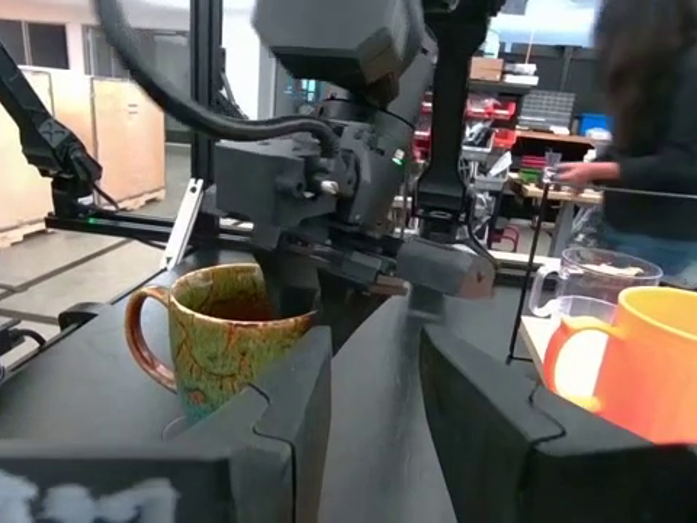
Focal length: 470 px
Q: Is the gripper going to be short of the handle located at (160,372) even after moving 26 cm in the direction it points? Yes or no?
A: no
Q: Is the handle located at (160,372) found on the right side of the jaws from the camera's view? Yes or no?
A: no
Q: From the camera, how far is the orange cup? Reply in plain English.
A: It's 23.9 cm away.
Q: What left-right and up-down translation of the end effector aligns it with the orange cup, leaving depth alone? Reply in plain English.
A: You'd go 17.7 cm to the right and 8.9 cm down.
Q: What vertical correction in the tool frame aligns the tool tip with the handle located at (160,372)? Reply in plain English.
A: Roughly 13.6 cm down.
